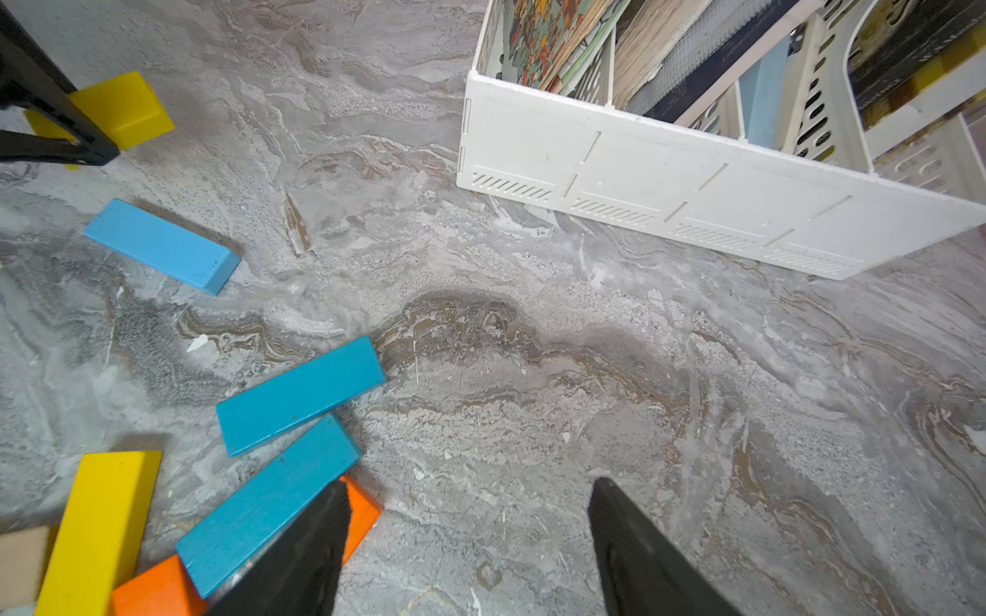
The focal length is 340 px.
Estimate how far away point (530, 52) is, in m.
0.264
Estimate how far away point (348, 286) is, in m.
0.245
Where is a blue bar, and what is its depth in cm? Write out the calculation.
Position in the image: (128, 229)
Endpoints: (97, 216), (229, 276)
Size in the image = √((229 - 97)² + (276 - 216)²) = 145 px
True size ≈ 9.2 cm
Distance from the camera = focal length · true size / size in the image = 340 · 9.2 / 145 = 21.6 cm
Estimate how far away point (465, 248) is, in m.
0.265
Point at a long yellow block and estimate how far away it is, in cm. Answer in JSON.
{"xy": [97, 542], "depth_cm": 17.2}
